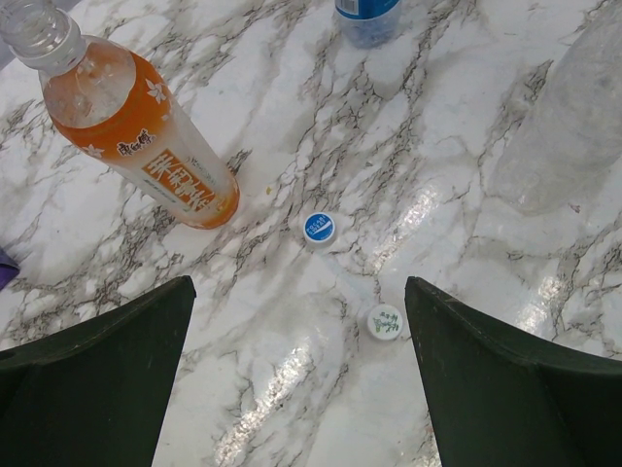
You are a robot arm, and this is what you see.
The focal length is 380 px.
(1) Given that the bottle near 111,104 won't move, must the blue cap near 321,228 go left or right to reach it?
[A] left
[B] right
Solution: A
(2) Does the blue cap near 321,228 have to move farther from or closer to the camera to get to the bottle near 111,104?
[A] farther
[B] closer
Solution: B
(3) With the blue cap near 321,228 as the fixed target, is the bottle near 111,104 moved down or up in the image?
[A] down
[B] up
Solution: A
